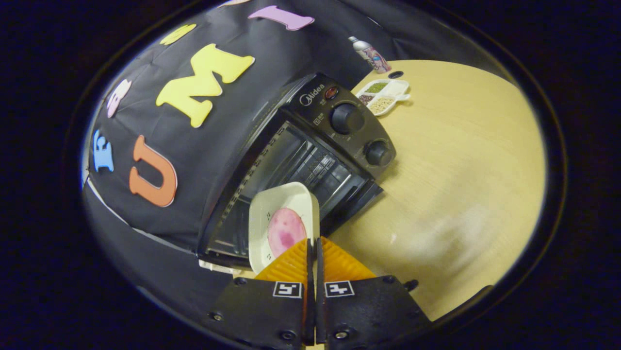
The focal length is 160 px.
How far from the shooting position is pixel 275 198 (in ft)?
0.681

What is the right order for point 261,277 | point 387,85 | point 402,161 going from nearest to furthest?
point 261,277 → point 402,161 → point 387,85

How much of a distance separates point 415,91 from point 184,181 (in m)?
0.836

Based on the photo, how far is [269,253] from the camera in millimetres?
189

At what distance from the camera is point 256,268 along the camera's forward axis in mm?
186

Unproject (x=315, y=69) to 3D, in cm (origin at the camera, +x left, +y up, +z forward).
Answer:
(-1.4, 46.2, 45.4)

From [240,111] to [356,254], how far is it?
56.6 centimetres

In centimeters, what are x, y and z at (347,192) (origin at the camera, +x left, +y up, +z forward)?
(-5.3, -2.4, 22.9)

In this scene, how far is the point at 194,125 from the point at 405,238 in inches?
26.46

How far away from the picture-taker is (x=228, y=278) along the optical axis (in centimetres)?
59.5

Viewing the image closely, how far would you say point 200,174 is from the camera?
0.504 meters

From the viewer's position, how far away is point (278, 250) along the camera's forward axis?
6.92 inches

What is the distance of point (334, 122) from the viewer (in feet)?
0.467

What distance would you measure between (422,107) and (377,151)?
0.637ft

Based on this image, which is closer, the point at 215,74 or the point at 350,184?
the point at 350,184

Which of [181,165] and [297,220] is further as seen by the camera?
[181,165]

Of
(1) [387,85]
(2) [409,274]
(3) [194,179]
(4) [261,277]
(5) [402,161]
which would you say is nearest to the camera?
(4) [261,277]

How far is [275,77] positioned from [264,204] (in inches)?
19.39

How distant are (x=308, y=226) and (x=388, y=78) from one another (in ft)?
1.620

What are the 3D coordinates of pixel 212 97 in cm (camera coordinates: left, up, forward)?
(34.1, 31.3, 38.9)

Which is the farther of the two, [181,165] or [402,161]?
[181,165]

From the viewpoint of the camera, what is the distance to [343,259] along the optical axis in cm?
10.2

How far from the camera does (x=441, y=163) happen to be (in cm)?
17.0
